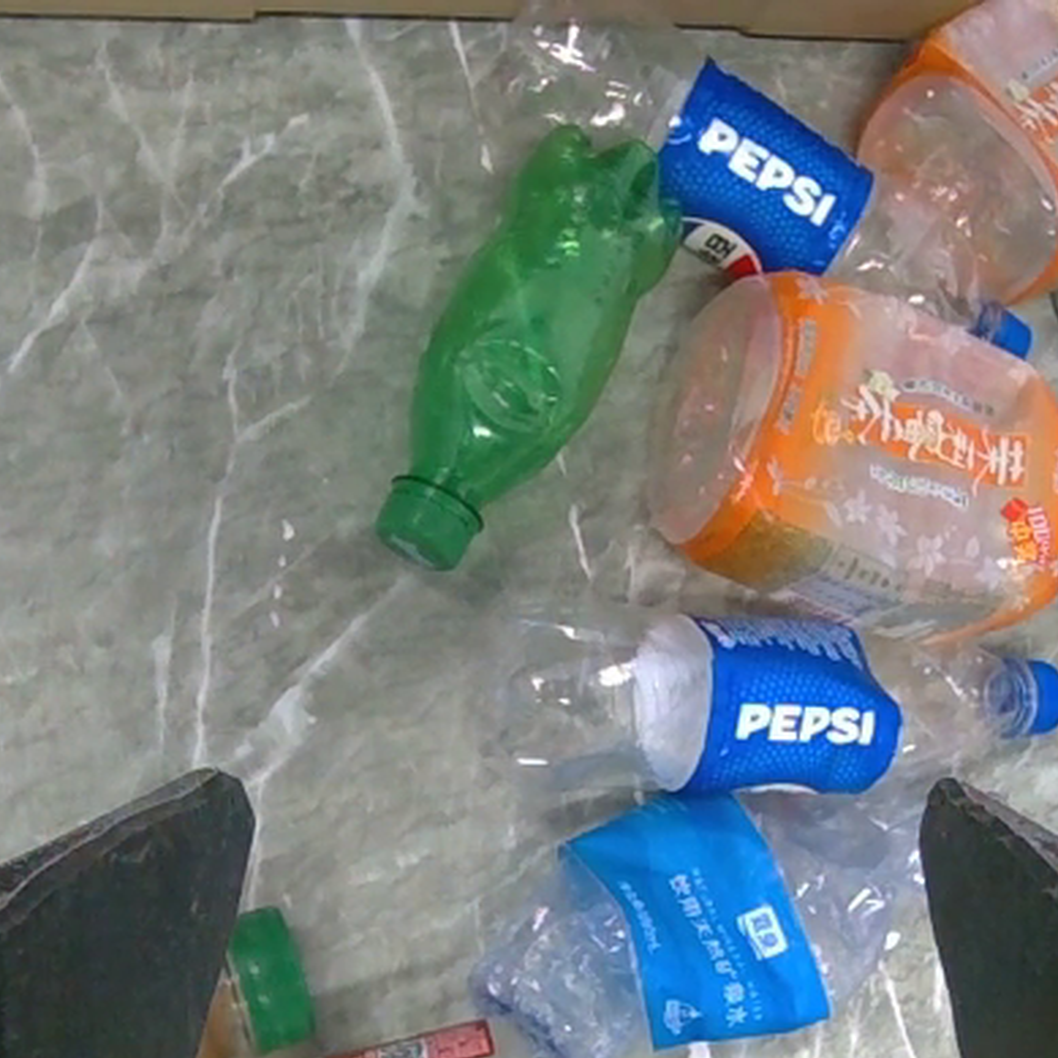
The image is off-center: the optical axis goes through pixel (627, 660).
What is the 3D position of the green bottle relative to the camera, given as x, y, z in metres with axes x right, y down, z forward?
(-0.033, -0.098, 0.375)
